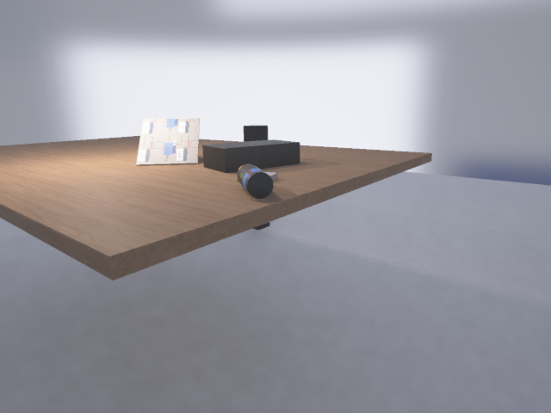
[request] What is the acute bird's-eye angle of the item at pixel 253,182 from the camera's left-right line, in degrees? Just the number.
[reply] 75
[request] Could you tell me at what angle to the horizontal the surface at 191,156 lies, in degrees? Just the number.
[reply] 44
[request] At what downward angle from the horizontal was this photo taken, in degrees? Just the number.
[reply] 15
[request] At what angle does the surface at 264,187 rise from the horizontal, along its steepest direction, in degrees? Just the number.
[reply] 90
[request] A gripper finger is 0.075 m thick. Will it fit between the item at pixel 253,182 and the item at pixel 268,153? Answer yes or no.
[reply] Yes.
